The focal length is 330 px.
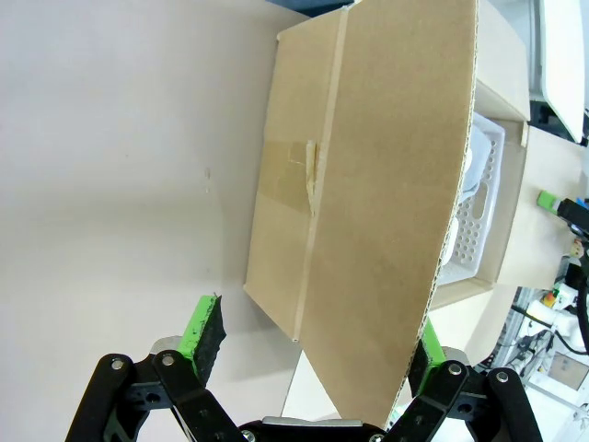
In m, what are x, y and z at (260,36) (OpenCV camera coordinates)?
(-0.032, -0.176, 0.276)

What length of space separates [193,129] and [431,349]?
9.77 inches

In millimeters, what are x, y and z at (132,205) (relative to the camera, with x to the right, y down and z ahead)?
(-138, -17, 261)

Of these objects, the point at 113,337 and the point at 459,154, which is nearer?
the point at 459,154

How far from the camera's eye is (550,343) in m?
1.901

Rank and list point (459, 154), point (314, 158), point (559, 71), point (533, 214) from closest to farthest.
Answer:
point (459, 154)
point (314, 158)
point (533, 214)
point (559, 71)

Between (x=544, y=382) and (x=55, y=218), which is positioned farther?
(x=544, y=382)

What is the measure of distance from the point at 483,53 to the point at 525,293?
157.0 centimetres

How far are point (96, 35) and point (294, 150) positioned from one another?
19.2cm

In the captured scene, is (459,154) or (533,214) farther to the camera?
(533,214)

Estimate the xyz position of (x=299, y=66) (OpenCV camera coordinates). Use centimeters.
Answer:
(0.3, -12.5, 24.3)

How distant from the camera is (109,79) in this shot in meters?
0.223

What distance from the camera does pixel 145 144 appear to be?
25.3 cm

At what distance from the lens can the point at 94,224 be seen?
246mm

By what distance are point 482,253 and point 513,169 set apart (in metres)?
0.134

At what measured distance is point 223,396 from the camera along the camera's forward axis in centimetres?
36.1

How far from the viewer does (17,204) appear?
20.6 centimetres

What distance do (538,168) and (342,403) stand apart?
43.6 cm

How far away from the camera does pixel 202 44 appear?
253mm

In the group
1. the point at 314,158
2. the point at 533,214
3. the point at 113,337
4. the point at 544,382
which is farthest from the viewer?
the point at 544,382

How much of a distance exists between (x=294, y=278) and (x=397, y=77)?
0.146 m

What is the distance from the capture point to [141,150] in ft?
0.830

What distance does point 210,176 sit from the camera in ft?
0.953
